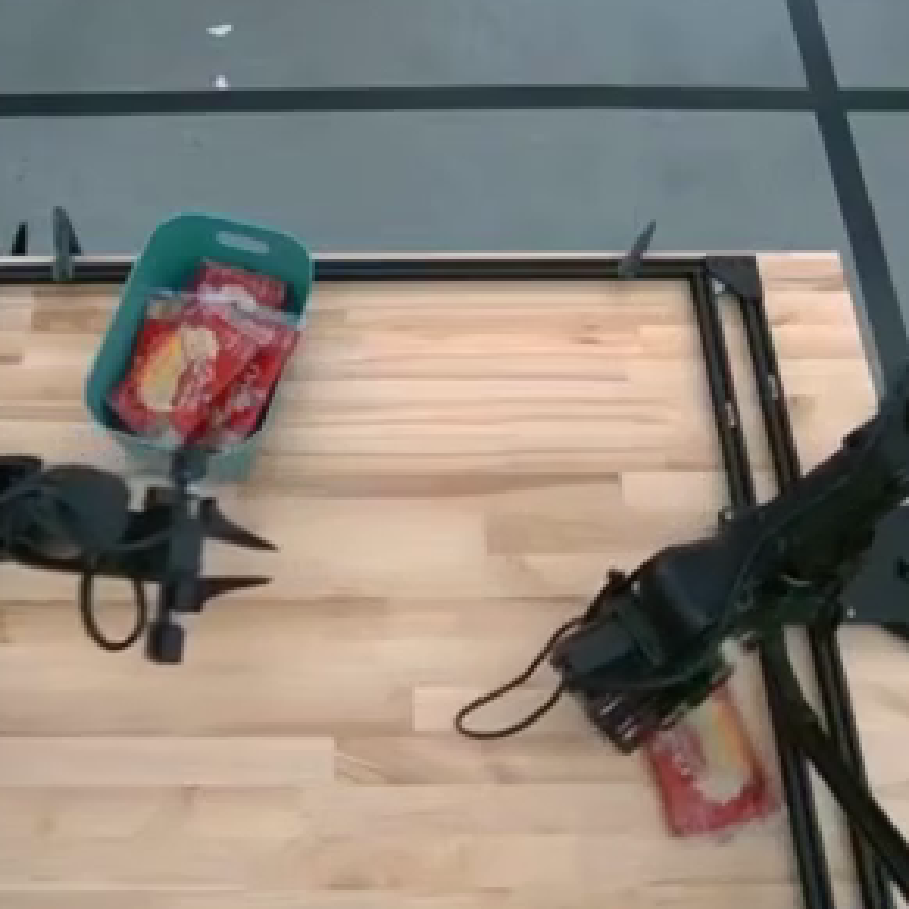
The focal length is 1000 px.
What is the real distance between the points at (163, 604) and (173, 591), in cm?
1.4
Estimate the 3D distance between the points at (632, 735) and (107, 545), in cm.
49.1
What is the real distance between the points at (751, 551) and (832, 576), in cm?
23.0
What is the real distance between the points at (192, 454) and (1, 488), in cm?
15.0
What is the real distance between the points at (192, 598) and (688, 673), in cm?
44.0
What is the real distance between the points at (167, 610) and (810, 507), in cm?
49.4
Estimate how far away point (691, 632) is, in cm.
76.1
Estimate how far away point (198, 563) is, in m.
0.75
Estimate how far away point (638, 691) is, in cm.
90.9
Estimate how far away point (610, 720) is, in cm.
89.5
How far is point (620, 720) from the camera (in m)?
0.89
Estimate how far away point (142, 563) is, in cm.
76.2
